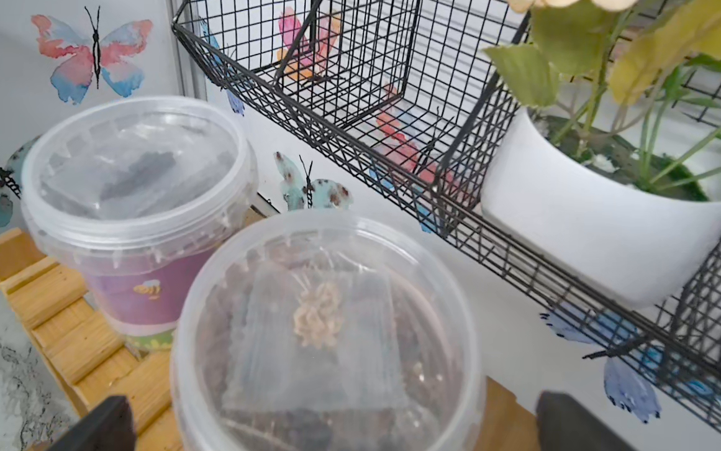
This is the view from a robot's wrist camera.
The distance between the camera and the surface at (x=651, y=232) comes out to 169 mm.
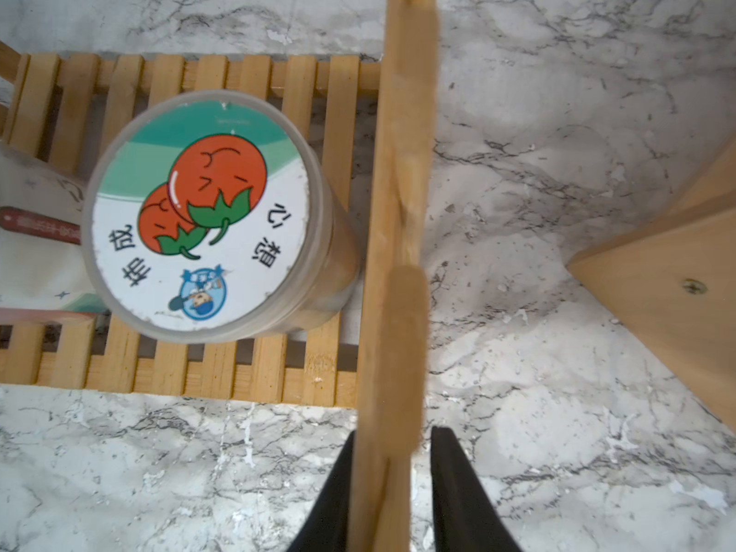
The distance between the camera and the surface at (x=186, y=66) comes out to 225 mm.
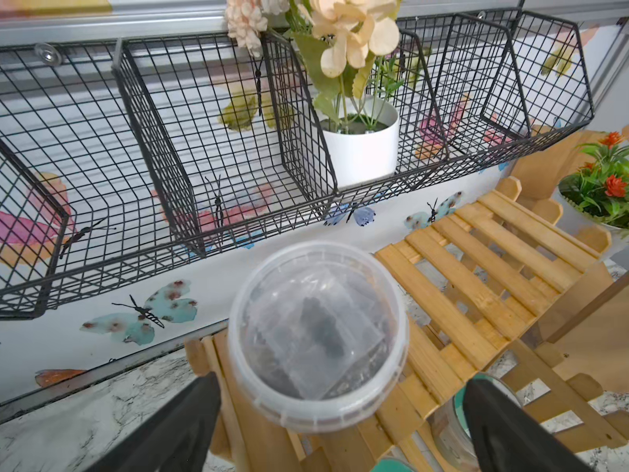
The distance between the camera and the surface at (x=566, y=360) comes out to 329 mm.
